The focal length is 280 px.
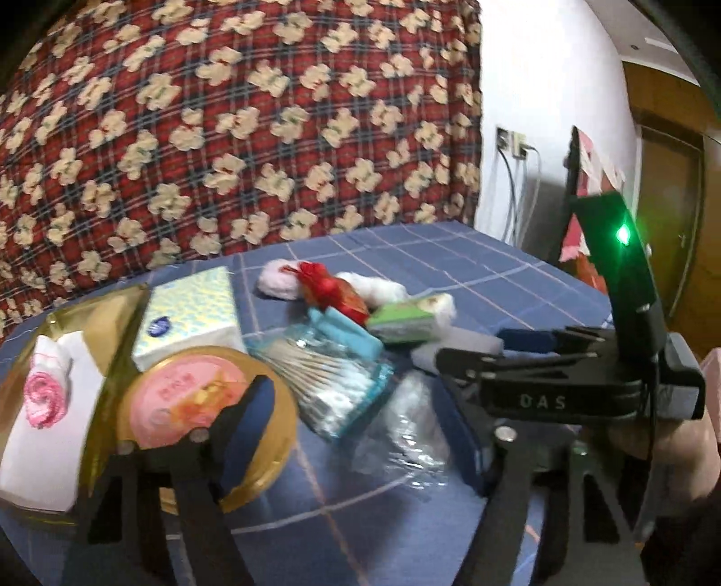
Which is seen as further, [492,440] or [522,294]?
[522,294]

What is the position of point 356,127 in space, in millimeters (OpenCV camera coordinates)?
(8, -365, 471)

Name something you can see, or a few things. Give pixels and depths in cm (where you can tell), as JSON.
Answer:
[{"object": "pink rolled towel", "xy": [43, 392]}, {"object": "gold tray", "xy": [113, 316]}, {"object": "round gold tin", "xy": [207, 406], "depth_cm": 12.4}, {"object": "clear plastic bag", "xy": [406, 428]}, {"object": "tissue box", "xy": [189, 316], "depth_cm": 19.5}]

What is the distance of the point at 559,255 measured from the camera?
0.71 m

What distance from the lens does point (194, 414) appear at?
11.9cm

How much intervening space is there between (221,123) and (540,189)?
1017 millimetres

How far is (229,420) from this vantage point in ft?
0.28

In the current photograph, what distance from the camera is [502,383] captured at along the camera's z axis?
0.361ft

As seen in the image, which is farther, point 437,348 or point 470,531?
point 437,348

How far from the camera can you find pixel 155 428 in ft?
0.35

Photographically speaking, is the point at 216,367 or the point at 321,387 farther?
the point at 321,387

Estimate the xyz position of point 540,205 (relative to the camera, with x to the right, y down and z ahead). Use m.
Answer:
(0.698, -0.381, 0.799)

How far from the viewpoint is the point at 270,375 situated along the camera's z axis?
0.516ft

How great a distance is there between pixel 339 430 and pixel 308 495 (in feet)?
0.16

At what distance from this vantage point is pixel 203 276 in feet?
0.84

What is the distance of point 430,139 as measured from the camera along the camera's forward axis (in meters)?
0.54

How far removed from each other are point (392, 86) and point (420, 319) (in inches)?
20.89

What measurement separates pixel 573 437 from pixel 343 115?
599mm
